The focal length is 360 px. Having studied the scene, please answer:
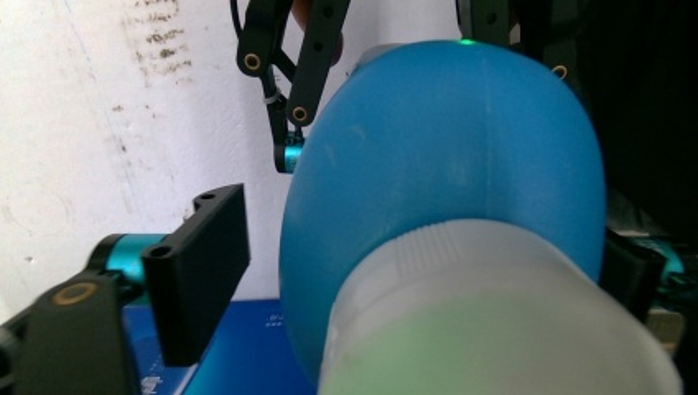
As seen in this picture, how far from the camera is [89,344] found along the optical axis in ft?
0.197

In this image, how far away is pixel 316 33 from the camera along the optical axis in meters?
0.114

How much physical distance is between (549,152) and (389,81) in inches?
1.39

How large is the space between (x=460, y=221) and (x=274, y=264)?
27.9 cm

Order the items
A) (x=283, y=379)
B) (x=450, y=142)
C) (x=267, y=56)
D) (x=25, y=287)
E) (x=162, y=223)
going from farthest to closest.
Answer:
(x=25, y=287)
(x=162, y=223)
(x=283, y=379)
(x=267, y=56)
(x=450, y=142)

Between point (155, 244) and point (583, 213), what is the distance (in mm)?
98

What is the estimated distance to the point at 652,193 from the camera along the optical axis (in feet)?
1.030

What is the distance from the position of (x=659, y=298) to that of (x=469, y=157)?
57 mm

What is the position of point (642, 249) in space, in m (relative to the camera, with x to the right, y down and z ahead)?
(0.071, 0.013, 0.086)

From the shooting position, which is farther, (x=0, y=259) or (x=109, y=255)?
(x=0, y=259)

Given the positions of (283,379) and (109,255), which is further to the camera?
(283,379)

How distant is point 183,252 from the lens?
0.273 feet

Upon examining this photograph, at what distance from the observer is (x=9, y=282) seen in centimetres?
33.3

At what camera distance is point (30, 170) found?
0.295 meters

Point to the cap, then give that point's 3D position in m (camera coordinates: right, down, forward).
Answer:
[484,313], at (0.019, 0.016, 0.050)

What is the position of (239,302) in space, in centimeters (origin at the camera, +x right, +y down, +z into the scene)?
(-10.4, 9.9, 33.8)

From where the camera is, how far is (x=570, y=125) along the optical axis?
74mm

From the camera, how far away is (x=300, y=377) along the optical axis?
254 mm
